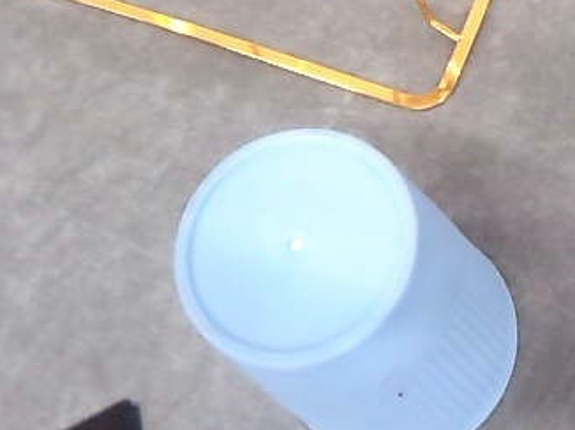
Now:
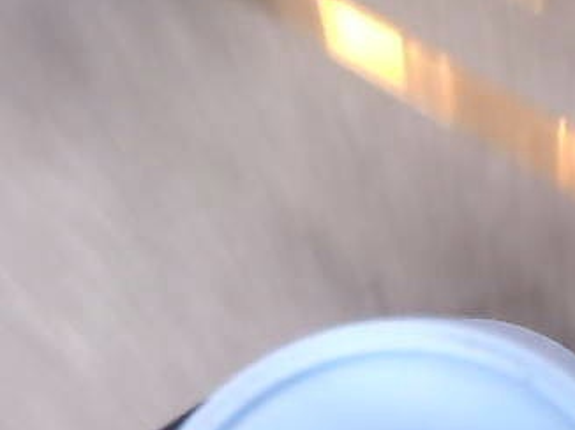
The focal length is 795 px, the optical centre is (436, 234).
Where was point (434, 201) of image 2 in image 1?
hidden
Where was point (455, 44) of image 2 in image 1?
[286, 39]
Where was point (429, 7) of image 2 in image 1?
[263, 17]
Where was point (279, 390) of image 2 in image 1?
moved
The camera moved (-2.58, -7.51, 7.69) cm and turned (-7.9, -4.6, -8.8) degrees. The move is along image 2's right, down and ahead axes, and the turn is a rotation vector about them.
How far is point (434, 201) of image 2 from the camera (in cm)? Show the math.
Match in image 1: hidden, so can't triangulate
Depth by eye ≈ 23.9 cm
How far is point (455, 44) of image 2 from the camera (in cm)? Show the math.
Match in image 1: (286, 39)
Lens distortion: small
Without the rotation = (286, 39) rotated by (7.9, 4.6, 8.8) degrees = (387, -96)
Disparity in y = -96 - 44 = -140 px
Pixels from centre = -96 - 234 = -330 px
Depth = (focal length * move down - pixels from centre * move ahead) / disparity = (795 * (-7.51) - (-330) * 7.69) / (-140) = (-5970.45 - (-2537.7)) / (-140) = -3432.75 / (-140) = 24.5 cm
